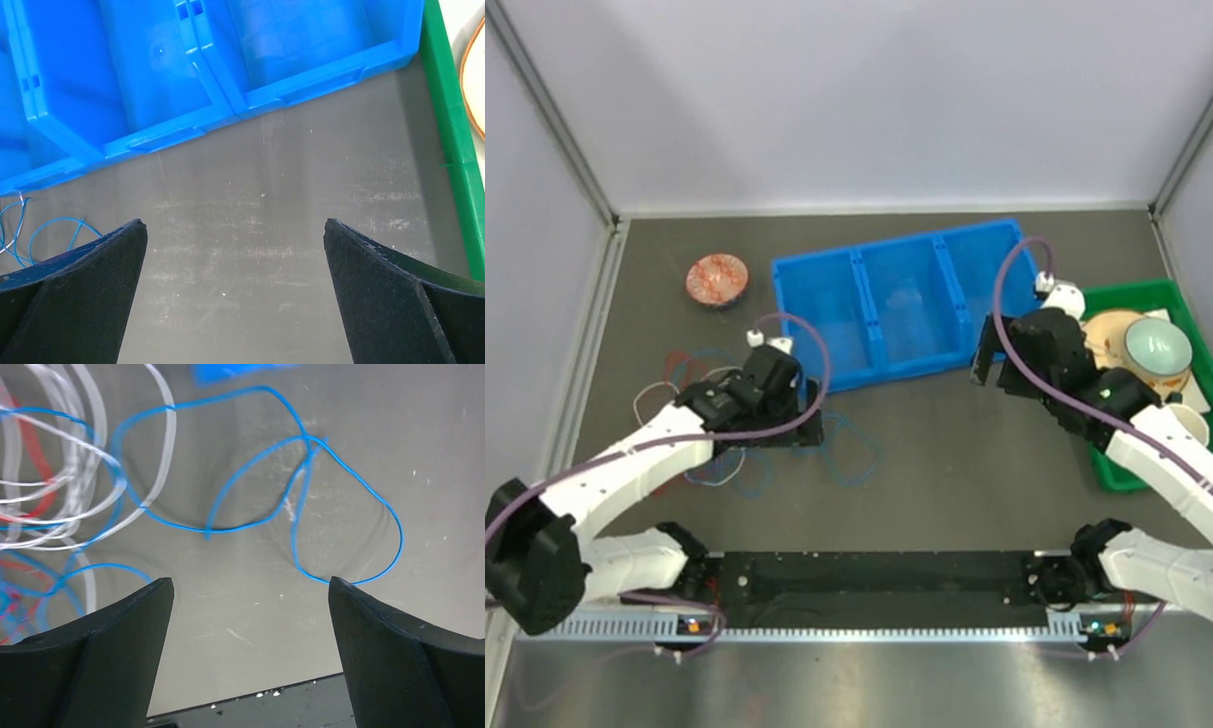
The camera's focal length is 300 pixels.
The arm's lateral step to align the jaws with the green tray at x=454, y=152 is 164 millimeters right.
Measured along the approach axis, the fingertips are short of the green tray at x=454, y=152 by 80 millimeters.
